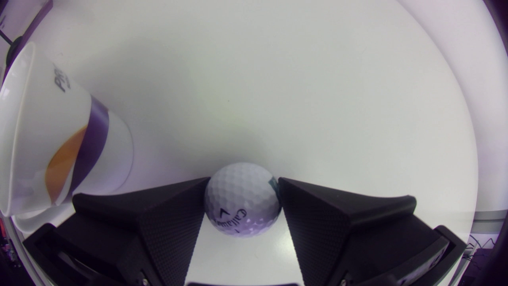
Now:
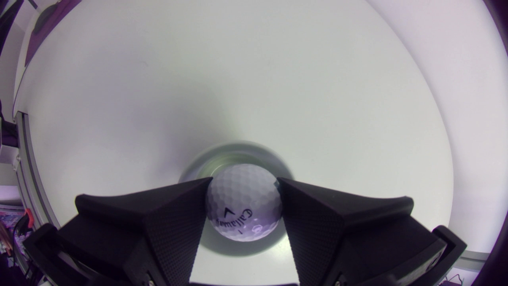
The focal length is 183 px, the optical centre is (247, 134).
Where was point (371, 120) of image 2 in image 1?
[336, 37]
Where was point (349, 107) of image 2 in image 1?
[291, 23]
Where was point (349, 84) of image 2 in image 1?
[286, 0]
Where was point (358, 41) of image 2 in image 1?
out of view
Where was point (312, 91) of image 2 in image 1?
[222, 13]
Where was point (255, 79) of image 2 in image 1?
[145, 24]
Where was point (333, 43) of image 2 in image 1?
out of view
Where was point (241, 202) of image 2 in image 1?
moved
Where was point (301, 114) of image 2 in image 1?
[202, 41]
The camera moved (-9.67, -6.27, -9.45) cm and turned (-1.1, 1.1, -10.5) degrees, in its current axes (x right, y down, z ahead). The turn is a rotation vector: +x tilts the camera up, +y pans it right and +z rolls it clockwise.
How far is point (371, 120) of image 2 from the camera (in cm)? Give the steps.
Same point in image 1: (336, 37)
Lens distortion: too large to triangulate
Depth ≈ 24.8 cm
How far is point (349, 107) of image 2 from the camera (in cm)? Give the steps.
Same point in image 1: (291, 23)
Lens distortion: too large to triangulate
Depth ≈ 24.5 cm
